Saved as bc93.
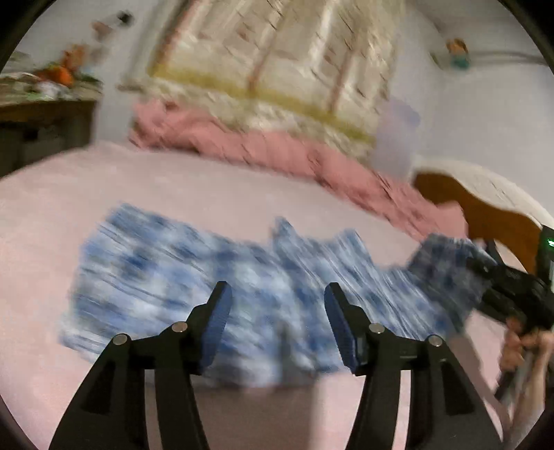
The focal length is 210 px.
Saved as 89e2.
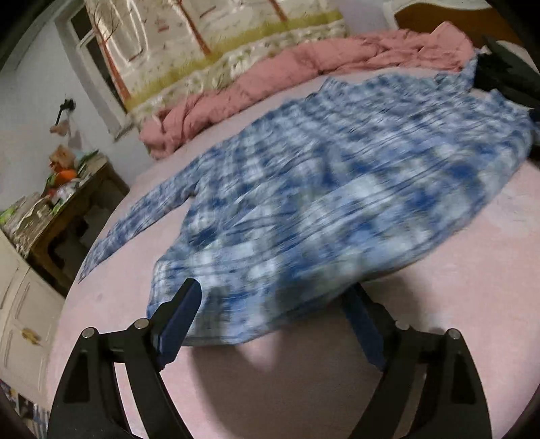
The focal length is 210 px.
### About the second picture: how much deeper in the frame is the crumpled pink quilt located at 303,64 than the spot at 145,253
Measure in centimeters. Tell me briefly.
Depth difference is 50.8 centimetres.

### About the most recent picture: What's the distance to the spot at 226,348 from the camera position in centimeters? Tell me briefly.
Looks like 11.7 centimetres.

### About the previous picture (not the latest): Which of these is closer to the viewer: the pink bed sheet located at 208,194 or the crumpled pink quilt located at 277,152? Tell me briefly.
The pink bed sheet is closer to the camera.

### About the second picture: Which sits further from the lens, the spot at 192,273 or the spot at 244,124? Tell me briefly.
That would be the spot at 244,124.

